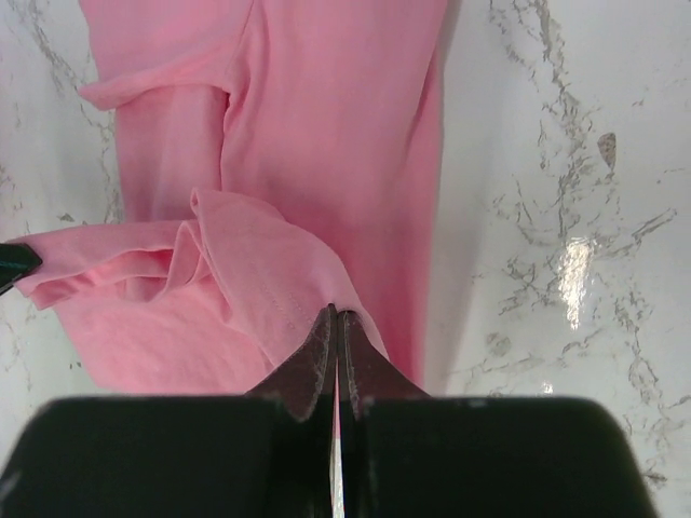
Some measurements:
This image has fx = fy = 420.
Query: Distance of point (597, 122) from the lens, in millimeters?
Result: 185 mm
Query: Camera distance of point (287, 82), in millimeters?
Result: 225 mm
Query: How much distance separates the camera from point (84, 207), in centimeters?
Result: 31.3 cm
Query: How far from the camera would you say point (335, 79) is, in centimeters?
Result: 21.6 cm
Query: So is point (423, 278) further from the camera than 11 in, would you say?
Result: No
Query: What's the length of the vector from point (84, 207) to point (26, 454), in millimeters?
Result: 333 mm
